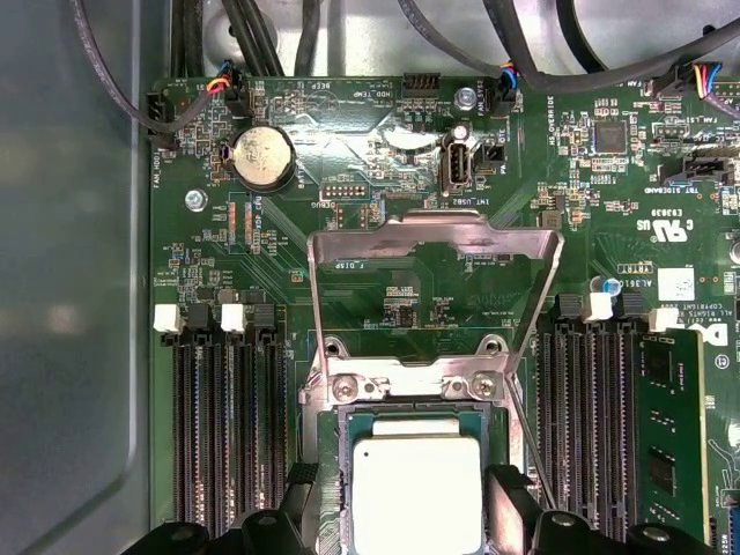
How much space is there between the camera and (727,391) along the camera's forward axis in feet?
0.526

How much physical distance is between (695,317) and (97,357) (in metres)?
0.197

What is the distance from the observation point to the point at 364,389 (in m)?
0.152

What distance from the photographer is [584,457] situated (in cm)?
15.5

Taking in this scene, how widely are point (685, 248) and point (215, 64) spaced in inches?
7.38

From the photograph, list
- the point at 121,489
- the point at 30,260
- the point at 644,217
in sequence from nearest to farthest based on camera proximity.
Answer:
1. the point at 30,260
2. the point at 121,489
3. the point at 644,217

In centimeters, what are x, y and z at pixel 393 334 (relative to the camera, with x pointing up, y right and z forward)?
(-1.7, 0.9, 15.9)

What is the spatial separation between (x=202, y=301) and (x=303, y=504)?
0.077m

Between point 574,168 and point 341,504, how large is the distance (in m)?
0.142

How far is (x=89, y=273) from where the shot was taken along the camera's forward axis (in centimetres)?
12.8

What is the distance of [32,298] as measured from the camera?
0.347 ft

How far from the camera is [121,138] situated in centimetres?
14.5

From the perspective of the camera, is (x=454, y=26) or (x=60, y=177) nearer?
(x=60, y=177)

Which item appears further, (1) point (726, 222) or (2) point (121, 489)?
(1) point (726, 222)

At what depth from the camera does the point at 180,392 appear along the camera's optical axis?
6.02 inches

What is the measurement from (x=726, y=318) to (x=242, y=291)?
17.1cm

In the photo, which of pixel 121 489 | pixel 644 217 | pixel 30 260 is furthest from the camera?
pixel 644 217

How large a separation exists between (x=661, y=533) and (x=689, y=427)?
53 millimetres

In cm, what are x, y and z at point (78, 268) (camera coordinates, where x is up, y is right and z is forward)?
(0.4, -7.8, 12.3)

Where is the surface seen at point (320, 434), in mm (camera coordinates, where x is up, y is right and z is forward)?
(-51, -16, 156)

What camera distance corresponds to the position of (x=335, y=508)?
0.155 m

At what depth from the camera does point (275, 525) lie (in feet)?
0.331

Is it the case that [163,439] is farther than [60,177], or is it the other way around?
[163,439]
